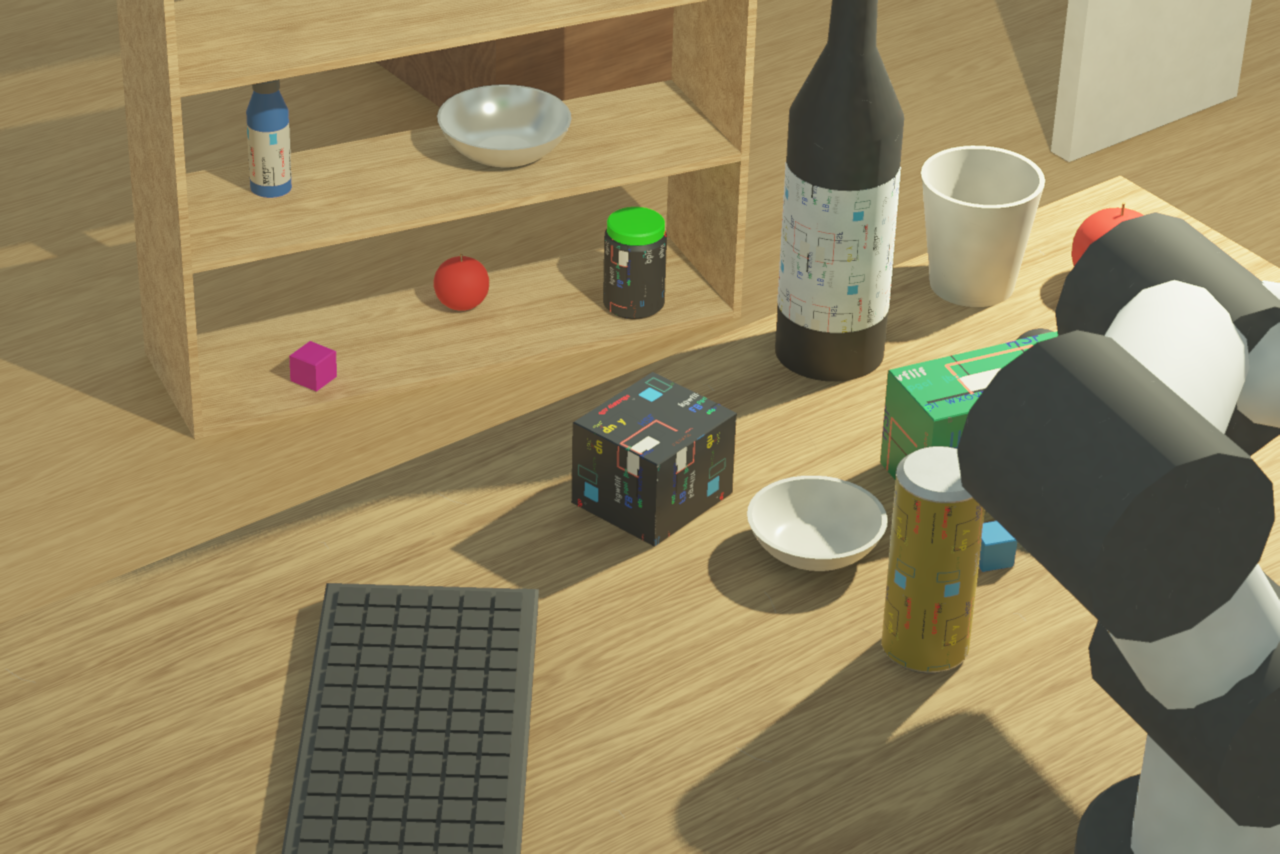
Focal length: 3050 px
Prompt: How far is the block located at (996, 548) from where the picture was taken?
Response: 1.90 meters

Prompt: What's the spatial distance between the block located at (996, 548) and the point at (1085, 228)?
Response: 0.35 meters

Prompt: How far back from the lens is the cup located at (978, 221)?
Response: 2.11 meters

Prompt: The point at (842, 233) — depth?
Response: 2.01 meters

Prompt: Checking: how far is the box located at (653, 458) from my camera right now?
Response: 1.89 meters

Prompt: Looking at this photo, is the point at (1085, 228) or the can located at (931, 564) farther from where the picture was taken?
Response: the point at (1085, 228)

